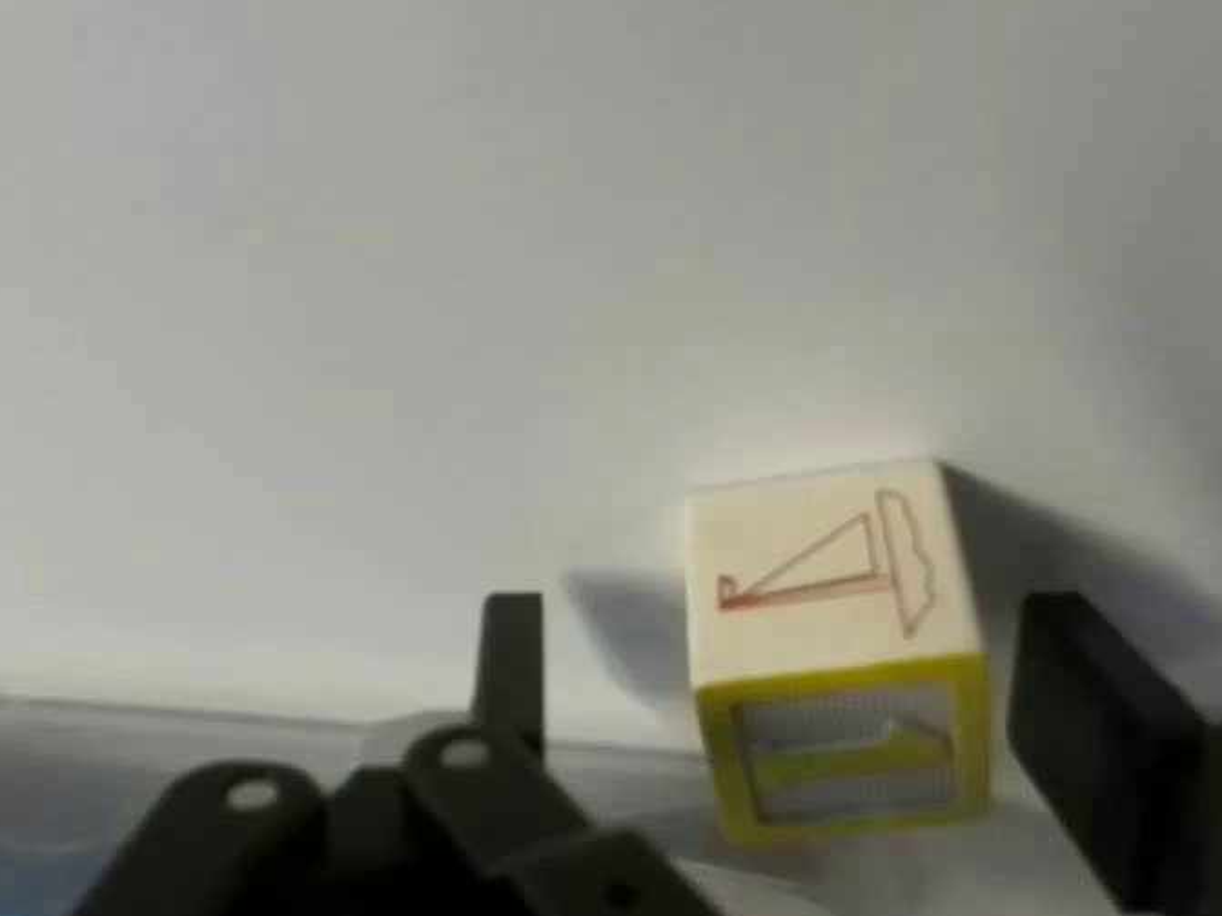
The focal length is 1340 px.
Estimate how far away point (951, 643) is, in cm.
13.9
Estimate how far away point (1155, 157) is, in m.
0.130
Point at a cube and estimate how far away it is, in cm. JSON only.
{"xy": [842, 658], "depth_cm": 14.1}
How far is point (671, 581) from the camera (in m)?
0.171
